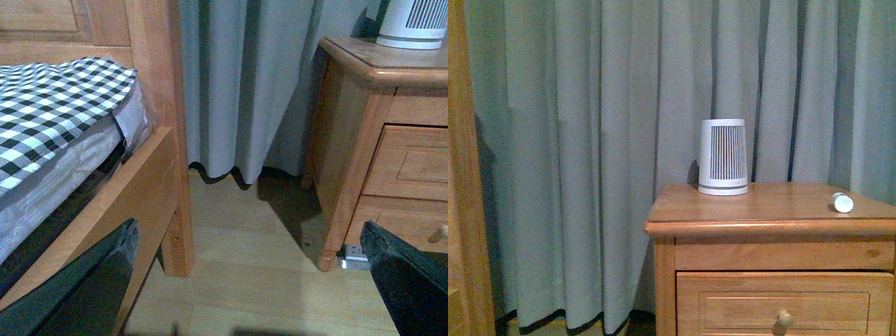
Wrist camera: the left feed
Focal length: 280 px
1. Do you know how far the fingertips are from the nightstand at (363, 78)?
[A] 42.9 centimetres
[B] 85.2 centimetres
[A]
2. Which direction, left or right, aligns the end effector with the checked mattress cover at (48, 105)?
[A] right
[B] left
[B]
3. Depth estimate for the checked mattress cover at (48, 105), please.
[A] 28.4 centimetres
[B] 50.5 centimetres
[A]
